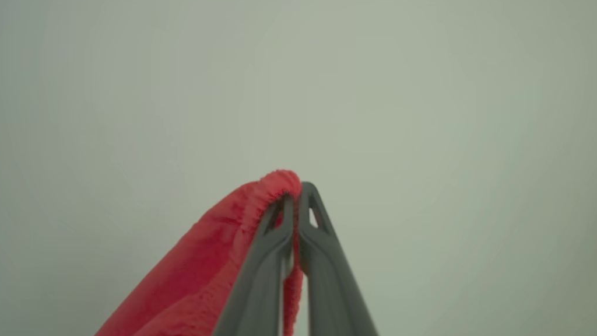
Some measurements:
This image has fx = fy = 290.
the surface at (97, 309) distance from the surface at (151, 248) (inches): 4.4
the surface at (97, 309) camera range (inches): 13.8
line length the surface at (84, 53) to the surface at (169, 40) (inches): 3.6
the surface at (151, 248) z distance from camera (inches): 14.5
